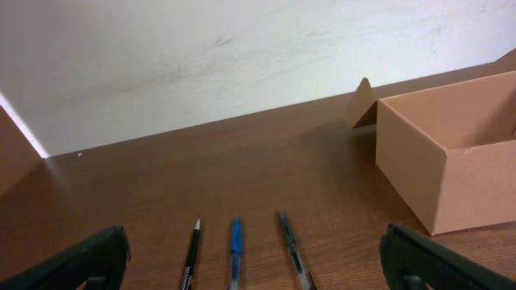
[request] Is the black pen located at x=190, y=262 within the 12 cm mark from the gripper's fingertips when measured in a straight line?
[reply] no
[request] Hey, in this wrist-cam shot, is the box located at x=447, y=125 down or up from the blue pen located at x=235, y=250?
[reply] up
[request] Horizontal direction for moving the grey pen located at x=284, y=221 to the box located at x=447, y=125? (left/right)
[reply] right
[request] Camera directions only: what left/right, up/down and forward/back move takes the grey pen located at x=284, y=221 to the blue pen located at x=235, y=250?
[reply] left 5.6 cm, down 2.3 cm, back 2.9 cm
